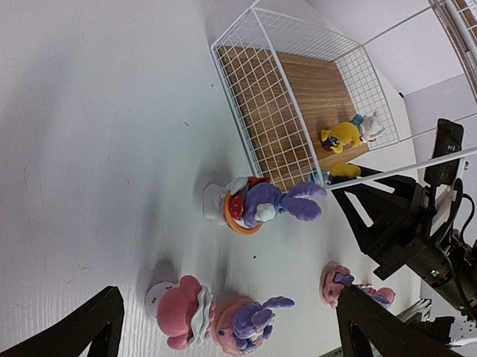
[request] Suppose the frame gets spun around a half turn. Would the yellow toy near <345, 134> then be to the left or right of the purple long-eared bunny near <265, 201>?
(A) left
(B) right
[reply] (A) left
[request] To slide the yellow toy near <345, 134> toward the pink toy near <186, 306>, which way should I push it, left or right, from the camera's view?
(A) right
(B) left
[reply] (B) left
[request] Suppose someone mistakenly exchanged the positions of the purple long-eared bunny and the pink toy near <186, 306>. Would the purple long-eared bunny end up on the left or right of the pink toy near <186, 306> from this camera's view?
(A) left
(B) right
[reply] (A) left
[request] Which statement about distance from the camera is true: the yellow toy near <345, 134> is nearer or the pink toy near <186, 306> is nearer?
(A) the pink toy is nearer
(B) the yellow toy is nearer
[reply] (A) the pink toy is nearer
